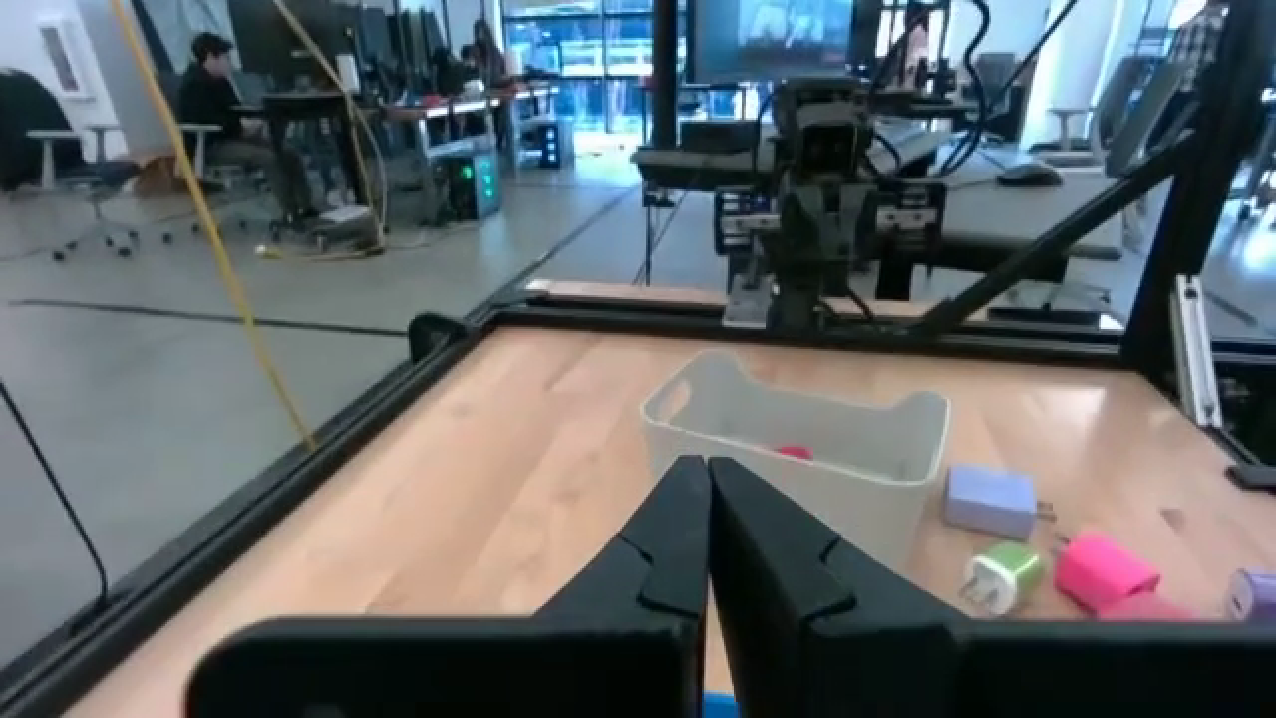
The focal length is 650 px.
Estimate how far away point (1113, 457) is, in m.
0.54
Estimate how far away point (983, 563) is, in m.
0.39
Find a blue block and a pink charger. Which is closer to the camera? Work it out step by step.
Blue block: pixel (989, 497), depth ≈ 45.0 cm
Pink charger: pixel (1101, 575), depth ≈ 38.0 cm
Comparison: 38.0 < 45.0
Closer: pink charger
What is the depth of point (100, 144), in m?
3.87
